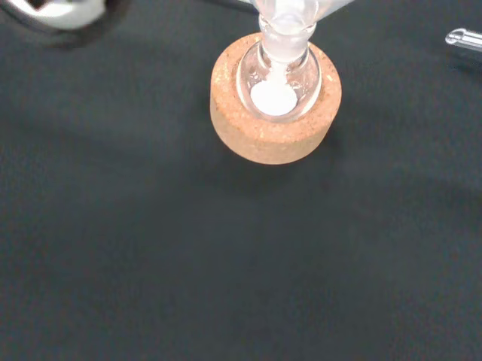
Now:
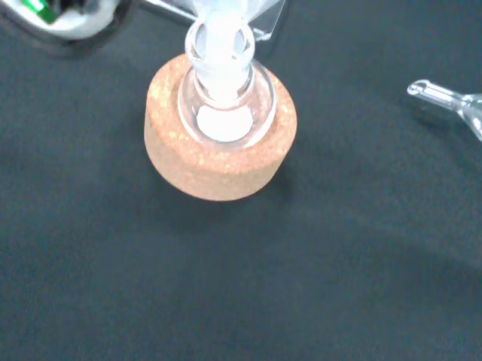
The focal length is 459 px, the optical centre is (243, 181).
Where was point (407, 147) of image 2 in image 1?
[448, 94]
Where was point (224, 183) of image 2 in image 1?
[283, 150]
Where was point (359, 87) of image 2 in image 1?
[399, 42]
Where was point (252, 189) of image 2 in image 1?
[306, 152]
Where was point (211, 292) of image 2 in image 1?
[281, 241]
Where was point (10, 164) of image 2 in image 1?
[110, 152]
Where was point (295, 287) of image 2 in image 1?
[351, 231]
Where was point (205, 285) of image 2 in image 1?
[276, 235]
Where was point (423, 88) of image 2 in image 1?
[461, 36]
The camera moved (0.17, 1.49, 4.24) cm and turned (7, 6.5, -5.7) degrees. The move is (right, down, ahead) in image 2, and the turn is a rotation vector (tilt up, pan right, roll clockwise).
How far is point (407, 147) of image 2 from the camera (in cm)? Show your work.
In image 1: (448, 94)
Lens distortion: small
Without the rotation = (448, 94) rotated by (-7, -6.5, 5.7) degrees = (391, 171)
Disparity in y = 171 − 147 = 24 px
Pixels from centre = 171 − 181 = -10 px
Depth = (focal length × move down − pixels from centre × move ahead) / disparity = (459 × 1.49 − (-10) × 4.24) / 24 = (683.91 − (-42.4)) / 24 = 726.31 / 24 = 30.3 cm
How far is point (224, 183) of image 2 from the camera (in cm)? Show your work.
In image 1: (283, 150)
Lens distortion: small
Without the rotation = (283, 150) rotated by (-7, -6.5, 5.7) degrees = (231, 208)
Disparity in y = 208 − 183 = 25 px
Pixels from centre = 208 − 181 = 27 px
Depth = (focal length × move down − pixels from centre × move ahead) / disparity = (459 × 1.49 − 27 × 4.24) / 25 = (683.91 − 114.48) / 25 = 569.43 / 25 = 22.8 cm
